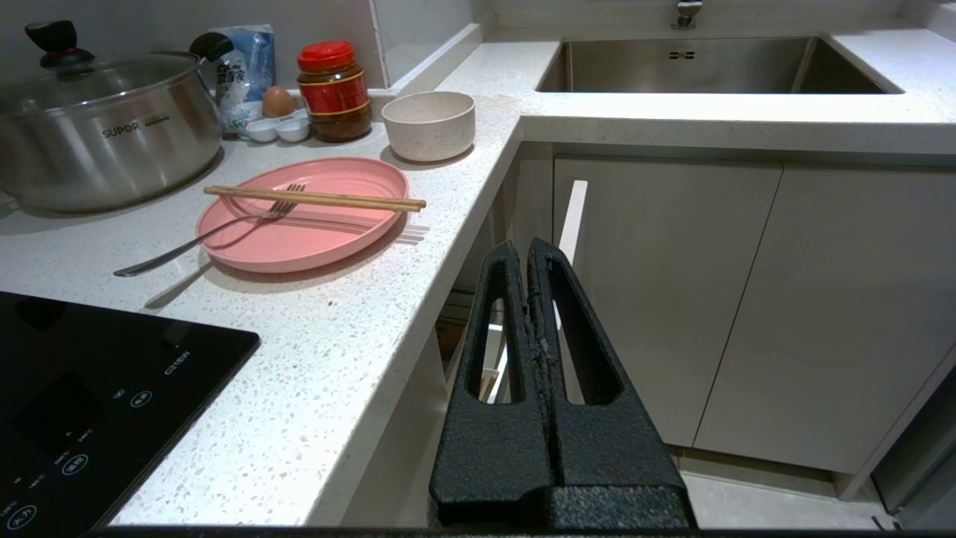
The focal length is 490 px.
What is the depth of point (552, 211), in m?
0.82
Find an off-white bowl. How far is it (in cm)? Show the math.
Position in the image: (428, 125)
Edge pixels: (385, 127), (475, 127)
Apparent size = 475 - 385 = 90 px
Actual size ≈ 10.7 cm
Depth = focal length * actual size / apparent size = 490 * 10.7 / 90 = 58.3 cm
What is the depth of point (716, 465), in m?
1.15
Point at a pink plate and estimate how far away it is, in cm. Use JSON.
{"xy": [303, 217], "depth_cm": 49.4}
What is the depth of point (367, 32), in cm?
66.2
